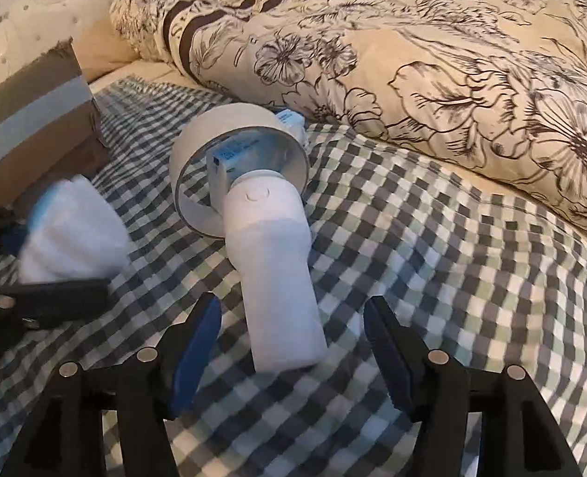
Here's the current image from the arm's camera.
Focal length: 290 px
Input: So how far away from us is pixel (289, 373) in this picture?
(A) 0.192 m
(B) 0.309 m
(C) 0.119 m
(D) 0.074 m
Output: C
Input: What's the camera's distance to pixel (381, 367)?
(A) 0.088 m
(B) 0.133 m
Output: A
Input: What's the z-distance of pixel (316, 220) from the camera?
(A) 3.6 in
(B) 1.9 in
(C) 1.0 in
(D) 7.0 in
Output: D
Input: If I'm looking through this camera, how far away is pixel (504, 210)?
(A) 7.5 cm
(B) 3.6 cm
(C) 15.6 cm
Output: C
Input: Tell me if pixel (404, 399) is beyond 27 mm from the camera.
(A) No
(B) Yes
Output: B
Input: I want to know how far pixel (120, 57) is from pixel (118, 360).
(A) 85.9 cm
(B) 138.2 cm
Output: A
